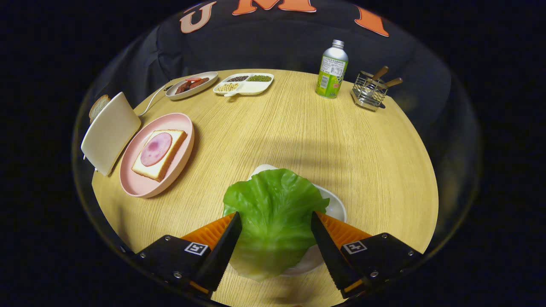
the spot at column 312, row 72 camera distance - 47.6 cm.
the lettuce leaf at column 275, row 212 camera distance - 13.3 cm.
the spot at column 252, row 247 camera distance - 11.5 cm.
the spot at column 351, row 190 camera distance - 18.2 cm.
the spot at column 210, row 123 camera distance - 26.2 cm.
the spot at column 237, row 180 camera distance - 19.2 cm.
